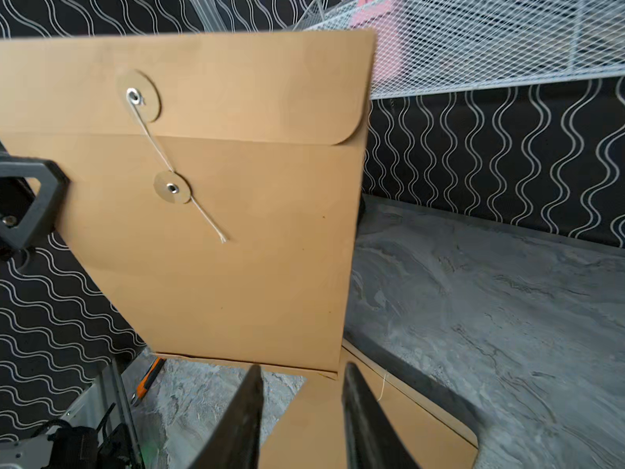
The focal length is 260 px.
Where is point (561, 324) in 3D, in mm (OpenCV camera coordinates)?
(350, 118, 384)

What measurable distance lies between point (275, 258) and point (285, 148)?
0.080 meters

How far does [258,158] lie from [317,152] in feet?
0.107

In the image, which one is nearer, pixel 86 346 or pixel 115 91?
pixel 115 91

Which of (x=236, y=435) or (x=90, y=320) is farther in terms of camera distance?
(x=90, y=320)

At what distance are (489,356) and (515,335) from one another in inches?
1.92

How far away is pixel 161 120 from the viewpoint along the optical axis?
13.6 cm

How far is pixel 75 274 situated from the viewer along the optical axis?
0.596m

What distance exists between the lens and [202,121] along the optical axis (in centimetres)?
13.3

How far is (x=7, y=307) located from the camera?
0.528 m

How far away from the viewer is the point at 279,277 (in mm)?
203

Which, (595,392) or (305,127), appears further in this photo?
(595,392)

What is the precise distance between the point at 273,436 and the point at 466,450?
0.911 feet

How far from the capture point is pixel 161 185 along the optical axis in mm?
162

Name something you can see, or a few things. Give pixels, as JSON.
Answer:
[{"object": "white string", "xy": [158, 149]}]

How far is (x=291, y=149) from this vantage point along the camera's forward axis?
0.136 m

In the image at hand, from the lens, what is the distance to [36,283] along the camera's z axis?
55.1cm

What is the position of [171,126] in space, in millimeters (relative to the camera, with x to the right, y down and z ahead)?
(-76, -54, 137)
